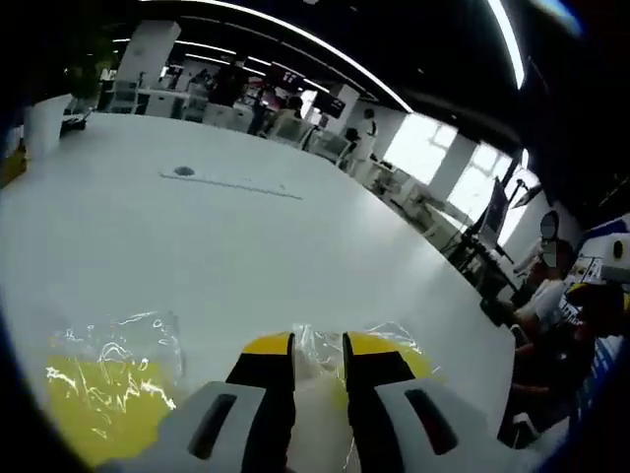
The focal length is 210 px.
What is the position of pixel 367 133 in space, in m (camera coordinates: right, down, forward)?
(0.781, -1.669, 3.001)

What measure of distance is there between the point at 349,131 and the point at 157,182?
125.66 inches

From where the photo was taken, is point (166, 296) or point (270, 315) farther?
point (270, 315)

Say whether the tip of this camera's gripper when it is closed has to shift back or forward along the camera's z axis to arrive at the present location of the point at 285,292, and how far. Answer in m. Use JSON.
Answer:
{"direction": "forward", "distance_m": 0.084}

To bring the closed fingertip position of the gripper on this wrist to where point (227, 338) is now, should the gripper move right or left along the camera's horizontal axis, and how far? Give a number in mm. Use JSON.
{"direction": "left", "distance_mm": 69}

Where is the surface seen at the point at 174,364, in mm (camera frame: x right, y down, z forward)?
(-100, 87, 98)

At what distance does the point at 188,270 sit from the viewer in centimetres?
16.9

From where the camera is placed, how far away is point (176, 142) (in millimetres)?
419

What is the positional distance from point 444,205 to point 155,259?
494.1 cm

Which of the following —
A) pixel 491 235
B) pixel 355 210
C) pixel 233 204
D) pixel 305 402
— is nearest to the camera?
pixel 305 402

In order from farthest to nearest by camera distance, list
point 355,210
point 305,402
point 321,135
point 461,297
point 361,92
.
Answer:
1. point 361,92
2. point 321,135
3. point 355,210
4. point 461,297
5. point 305,402

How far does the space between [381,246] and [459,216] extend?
4.468 metres

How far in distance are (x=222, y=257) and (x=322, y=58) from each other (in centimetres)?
596.4

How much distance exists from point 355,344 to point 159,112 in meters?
3.104

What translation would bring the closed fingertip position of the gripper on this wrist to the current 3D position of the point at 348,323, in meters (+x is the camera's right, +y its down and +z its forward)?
(0.034, 0.041, 0.084)

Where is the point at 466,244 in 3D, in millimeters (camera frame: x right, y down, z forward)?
(589, 30, 685)

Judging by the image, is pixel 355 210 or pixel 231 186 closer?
pixel 231 186

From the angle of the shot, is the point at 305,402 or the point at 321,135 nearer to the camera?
the point at 305,402

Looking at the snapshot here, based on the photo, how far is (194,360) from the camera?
0.109m

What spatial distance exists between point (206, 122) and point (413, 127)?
4938 millimetres

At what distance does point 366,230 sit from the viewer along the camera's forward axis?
0.459 m

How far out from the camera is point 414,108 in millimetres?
4441

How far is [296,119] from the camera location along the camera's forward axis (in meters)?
2.208

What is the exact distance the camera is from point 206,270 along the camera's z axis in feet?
0.594

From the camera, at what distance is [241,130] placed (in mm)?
2560

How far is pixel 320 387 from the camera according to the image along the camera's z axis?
13.4 cm

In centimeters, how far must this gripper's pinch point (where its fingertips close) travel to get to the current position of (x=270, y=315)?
6.9
